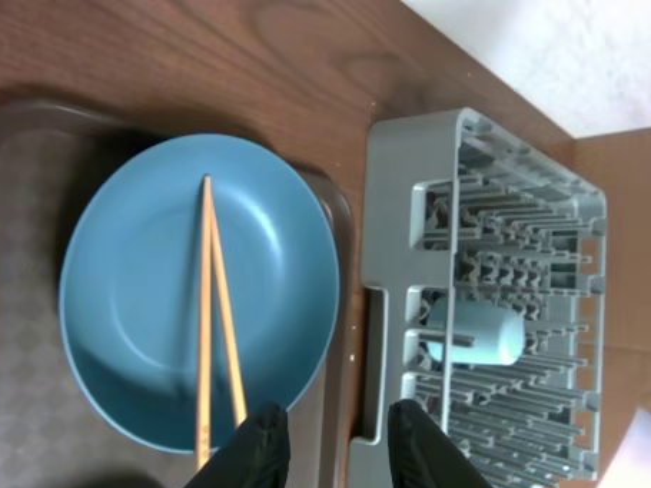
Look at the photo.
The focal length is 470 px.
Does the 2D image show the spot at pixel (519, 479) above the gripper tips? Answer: Nope.
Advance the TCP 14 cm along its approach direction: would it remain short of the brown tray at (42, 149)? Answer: Yep.
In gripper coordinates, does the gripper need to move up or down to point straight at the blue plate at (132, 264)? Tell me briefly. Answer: Shift down.
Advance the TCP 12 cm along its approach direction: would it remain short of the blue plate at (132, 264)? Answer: Yep.
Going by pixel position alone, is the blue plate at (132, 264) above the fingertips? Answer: Yep.
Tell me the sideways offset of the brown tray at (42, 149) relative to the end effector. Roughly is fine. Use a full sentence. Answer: The side offset from the fingertips to the brown tray at (42, 149) works out to 17 cm to the left.
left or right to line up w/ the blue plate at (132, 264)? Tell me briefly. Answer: The blue plate at (132, 264) lies to the gripper's left.
